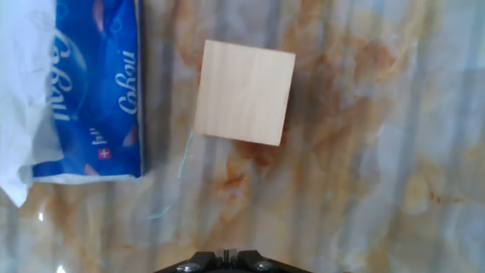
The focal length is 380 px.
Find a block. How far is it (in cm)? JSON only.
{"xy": [245, 84], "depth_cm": 25.1}
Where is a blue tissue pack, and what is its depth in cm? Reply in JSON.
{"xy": [95, 99], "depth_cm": 27.3}
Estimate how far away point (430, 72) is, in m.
0.307
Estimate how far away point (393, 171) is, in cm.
31.9
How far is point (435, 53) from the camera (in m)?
0.305
